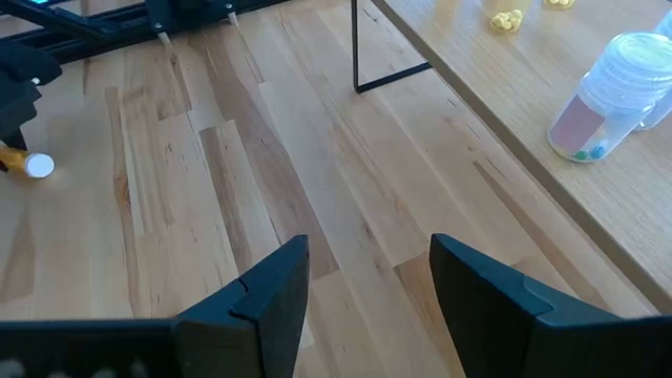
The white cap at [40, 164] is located 438 mm from the end effector's fingertips.
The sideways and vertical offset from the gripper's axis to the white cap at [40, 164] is 347 mm left and 49 mm down.
